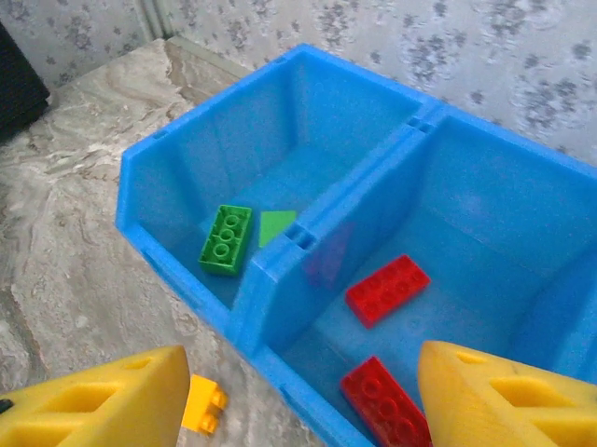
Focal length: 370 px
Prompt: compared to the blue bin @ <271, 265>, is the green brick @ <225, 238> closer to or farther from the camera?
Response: Farther.

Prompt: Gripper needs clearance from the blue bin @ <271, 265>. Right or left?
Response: Right.

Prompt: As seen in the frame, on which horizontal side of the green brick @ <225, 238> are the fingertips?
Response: Right.

